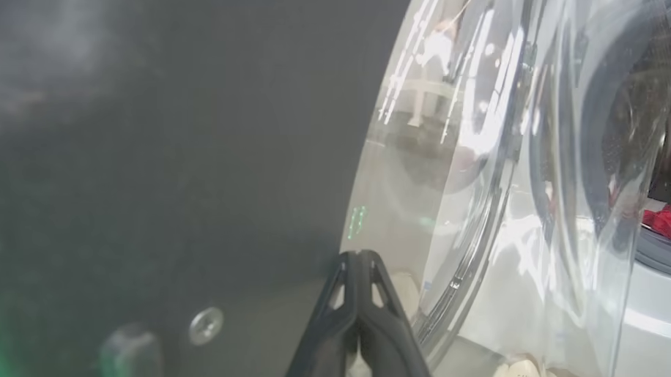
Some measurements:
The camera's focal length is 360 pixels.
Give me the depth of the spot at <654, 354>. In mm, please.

around 416 mm

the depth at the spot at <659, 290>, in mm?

around 408 mm

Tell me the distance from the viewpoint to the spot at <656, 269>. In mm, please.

around 404 mm

